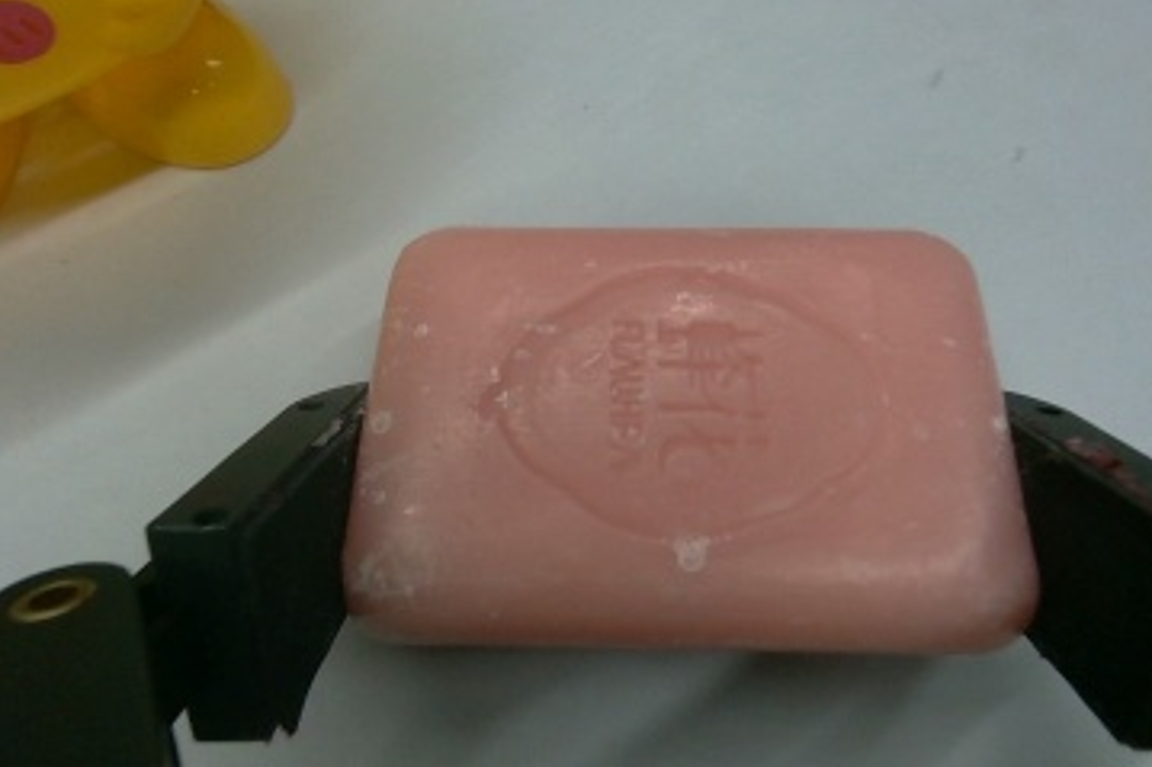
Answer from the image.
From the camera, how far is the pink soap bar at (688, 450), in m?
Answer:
0.072
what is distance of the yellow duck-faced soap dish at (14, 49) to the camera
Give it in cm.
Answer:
9.1
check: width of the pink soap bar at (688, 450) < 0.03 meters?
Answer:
nope
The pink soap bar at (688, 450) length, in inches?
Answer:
2.7
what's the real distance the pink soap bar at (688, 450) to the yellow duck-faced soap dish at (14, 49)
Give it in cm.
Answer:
10.2
